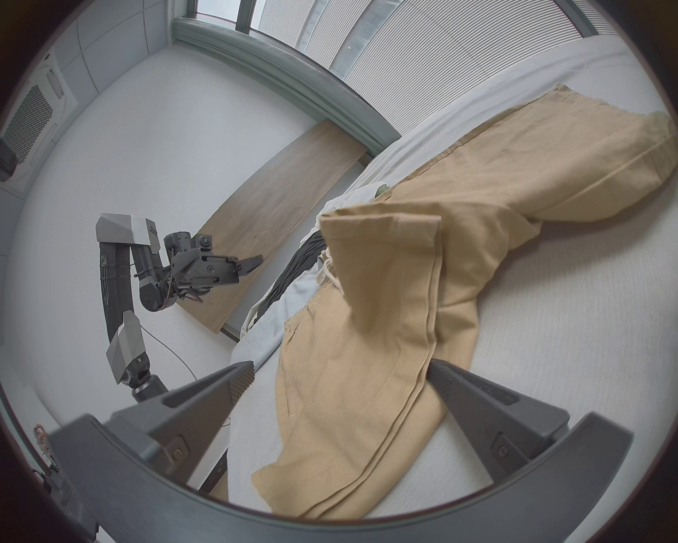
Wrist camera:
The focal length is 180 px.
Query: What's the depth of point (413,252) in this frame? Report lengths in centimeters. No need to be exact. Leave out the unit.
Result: 10
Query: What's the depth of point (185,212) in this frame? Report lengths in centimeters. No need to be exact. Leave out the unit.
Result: 76
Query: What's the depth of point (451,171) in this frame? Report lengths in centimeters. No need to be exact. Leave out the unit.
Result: 20
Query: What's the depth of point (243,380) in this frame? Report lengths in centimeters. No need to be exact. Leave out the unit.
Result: 8
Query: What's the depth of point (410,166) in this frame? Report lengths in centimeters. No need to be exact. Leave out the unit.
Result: 37
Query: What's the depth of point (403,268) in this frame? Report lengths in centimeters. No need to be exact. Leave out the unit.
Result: 10
